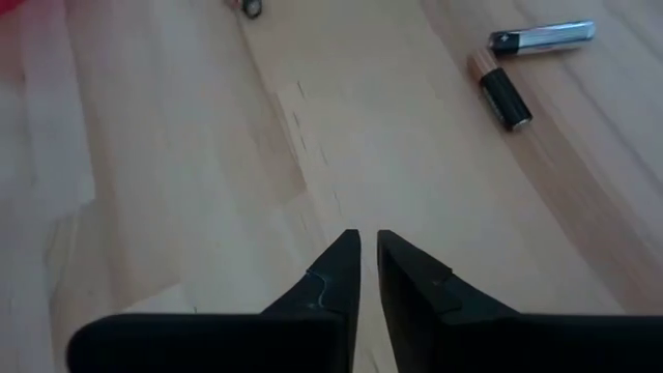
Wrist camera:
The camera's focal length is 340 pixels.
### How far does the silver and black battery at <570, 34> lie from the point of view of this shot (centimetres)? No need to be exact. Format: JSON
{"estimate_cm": 18}

